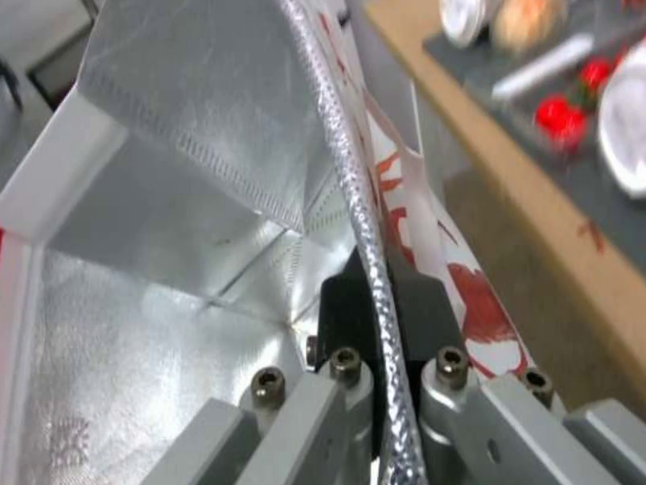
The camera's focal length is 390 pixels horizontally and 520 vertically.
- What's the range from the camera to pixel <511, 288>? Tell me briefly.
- The camera is 46.2 in from pixel <511, 288>.
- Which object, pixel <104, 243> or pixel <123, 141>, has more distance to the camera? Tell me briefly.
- Farther: pixel <104, 243>
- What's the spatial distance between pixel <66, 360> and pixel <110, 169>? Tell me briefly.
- My estimate is 3.8 in.
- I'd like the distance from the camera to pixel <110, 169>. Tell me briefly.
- I'd say 9.3 in.
